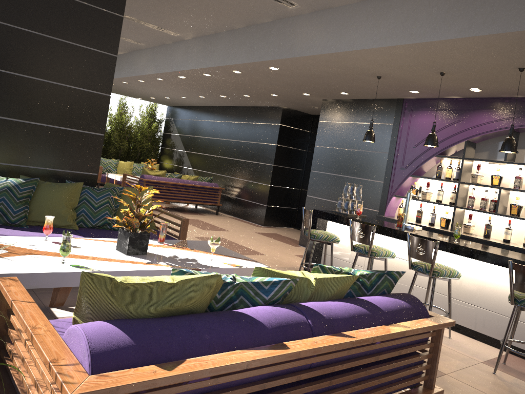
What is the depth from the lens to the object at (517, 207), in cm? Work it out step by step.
Edge pixels: (517, 197), (517, 216)
Actual size across the view ≈ 25.0 cm
Apparent size = 216 - 197 = 19 px
Focal length ≈ 450 px
Distance = focal length · actual size / apparent size = 450 · 25.0 / 19 = 592.1 cm
